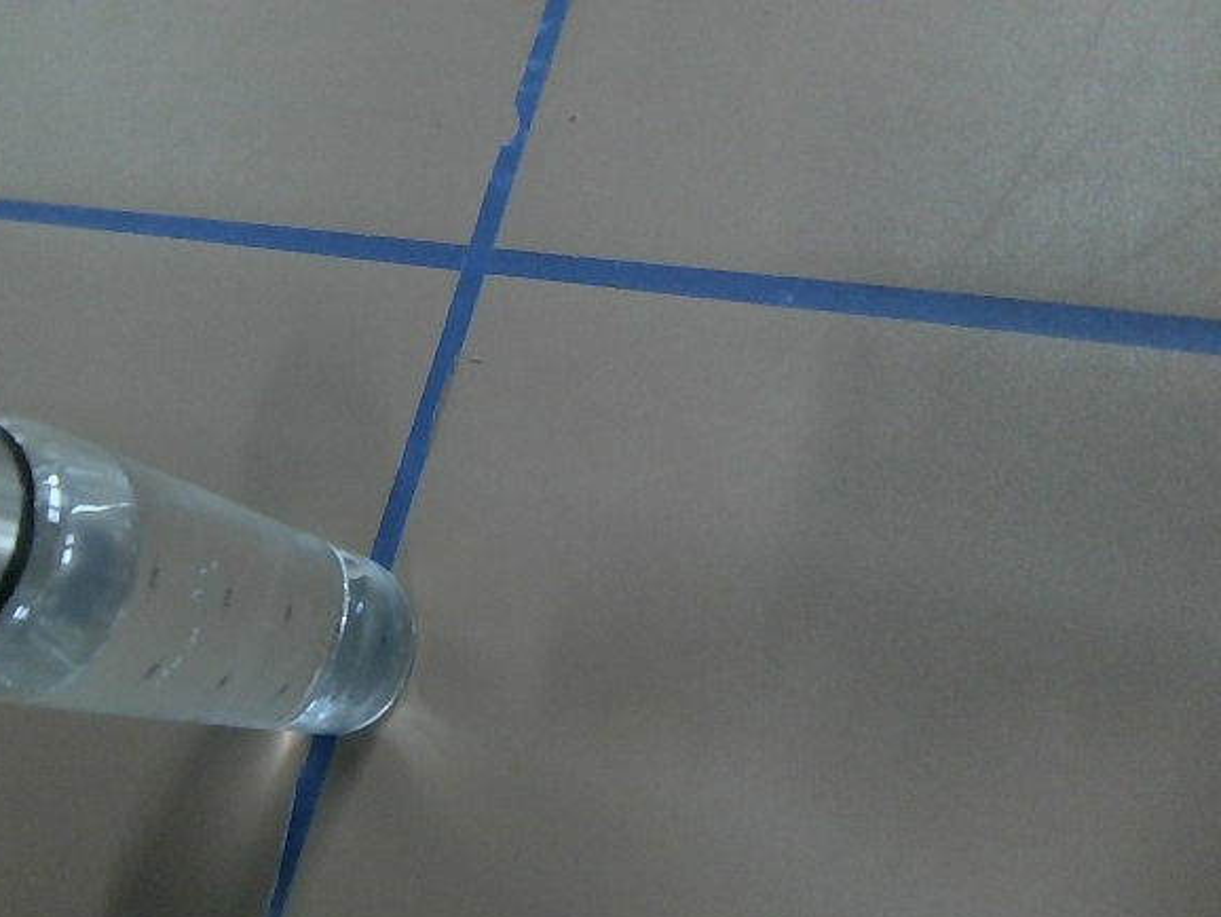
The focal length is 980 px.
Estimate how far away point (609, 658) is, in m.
0.30
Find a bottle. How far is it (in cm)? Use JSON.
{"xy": [49, 571], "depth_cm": 19.5}
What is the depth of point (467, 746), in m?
0.31
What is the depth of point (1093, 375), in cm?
27.1
